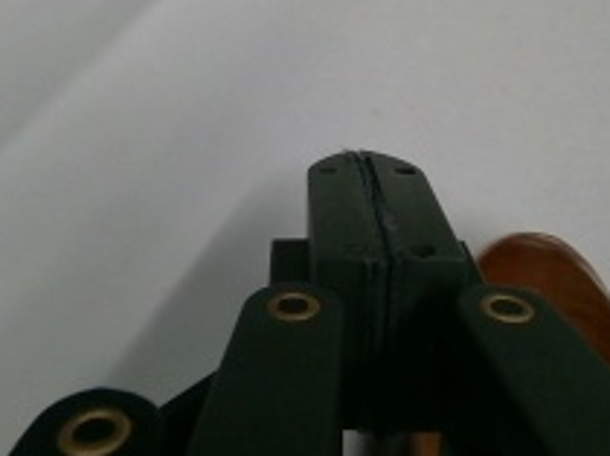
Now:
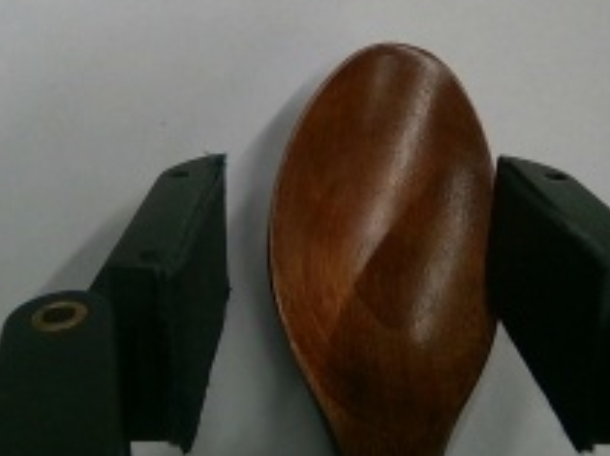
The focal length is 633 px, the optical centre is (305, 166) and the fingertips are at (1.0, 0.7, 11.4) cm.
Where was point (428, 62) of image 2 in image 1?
[565, 251]
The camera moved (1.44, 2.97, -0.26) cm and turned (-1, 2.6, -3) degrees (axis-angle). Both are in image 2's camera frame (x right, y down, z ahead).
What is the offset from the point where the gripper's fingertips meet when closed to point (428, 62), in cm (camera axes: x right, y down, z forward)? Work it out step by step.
In image 1: (565, 251)
Lens distortion: small
Without the rotation = (565, 251) rotated by (1, -2.6, 3) degrees = (527, 251)
Parallax in y = 251 - 62 = 189 px
Pixels from centre = 251 - 166 = 85 px
Depth = (focal length · move down - pixels from centre · move ahead) / parallax = (633 · 2.97 - 85 · (-0.26)) / 189 = (1880.01 - (-22.1)) / 189 = 1902.11 / 189 = 10.1 cm
Right of the camera = (x - centre x) · depth / focal length = (428 - 305) · 10.1 / 633 = 2.0 cm
Down from the camera = (y - centre y) · depth / focal length = (62 - 166) · 10.1 / 633 = -1.7 cm
Offset = (right, down, depth) - fingertips = (2.0, -1.7, 10.1) - (1.0, 0.7, 11.4) = (1.0, -2.4, -1.3) cm
Would the fingertips close on that exact spot? no
